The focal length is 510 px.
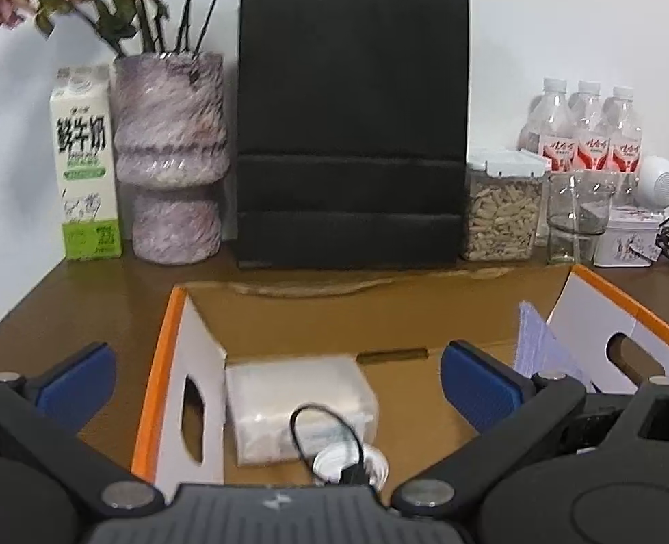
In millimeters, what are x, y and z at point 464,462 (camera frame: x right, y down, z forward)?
(20, 29, 72)

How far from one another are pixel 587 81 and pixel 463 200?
0.29 metres

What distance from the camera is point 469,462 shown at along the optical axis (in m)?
0.07

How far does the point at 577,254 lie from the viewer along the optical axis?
22.95 inches

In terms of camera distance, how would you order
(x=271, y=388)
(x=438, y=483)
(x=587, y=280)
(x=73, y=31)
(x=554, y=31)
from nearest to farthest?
(x=438, y=483) → (x=271, y=388) → (x=587, y=280) → (x=73, y=31) → (x=554, y=31)

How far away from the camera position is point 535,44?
61.9 centimetres

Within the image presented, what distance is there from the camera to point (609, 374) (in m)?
0.35

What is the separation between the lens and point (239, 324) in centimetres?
37.8

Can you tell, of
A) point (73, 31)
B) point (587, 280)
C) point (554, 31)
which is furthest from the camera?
point (554, 31)

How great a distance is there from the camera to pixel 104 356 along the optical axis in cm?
12.6

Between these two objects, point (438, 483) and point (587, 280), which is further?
point (587, 280)

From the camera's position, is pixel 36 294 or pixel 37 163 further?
pixel 37 163

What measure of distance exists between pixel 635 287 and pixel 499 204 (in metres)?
0.20

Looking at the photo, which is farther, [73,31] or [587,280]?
[73,31]

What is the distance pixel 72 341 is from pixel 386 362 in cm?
27.2

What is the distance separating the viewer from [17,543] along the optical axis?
4.4 cm

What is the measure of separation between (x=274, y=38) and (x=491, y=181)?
0.29 m

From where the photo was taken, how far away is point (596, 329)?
0.37 metres

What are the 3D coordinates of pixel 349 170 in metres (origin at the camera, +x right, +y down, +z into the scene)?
(0.017, -0.111, 0.553)

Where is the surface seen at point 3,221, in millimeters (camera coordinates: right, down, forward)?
(-498, -67, 655)

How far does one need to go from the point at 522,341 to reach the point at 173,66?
0.42m

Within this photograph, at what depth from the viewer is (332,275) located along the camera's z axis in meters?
0.57

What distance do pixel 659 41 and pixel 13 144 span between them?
3.266 feet
